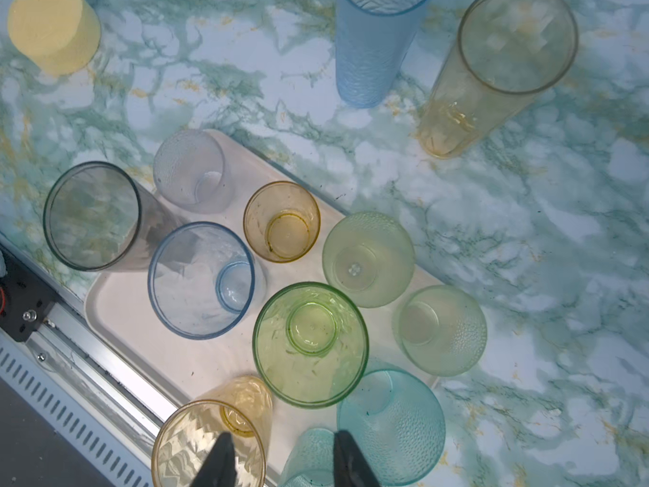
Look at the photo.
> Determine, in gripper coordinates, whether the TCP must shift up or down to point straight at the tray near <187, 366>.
down
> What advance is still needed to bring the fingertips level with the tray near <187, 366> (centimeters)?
22.5
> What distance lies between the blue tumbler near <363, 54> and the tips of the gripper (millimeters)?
307
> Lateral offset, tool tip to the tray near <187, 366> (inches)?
left 4.2
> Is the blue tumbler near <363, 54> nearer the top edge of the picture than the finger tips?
yes
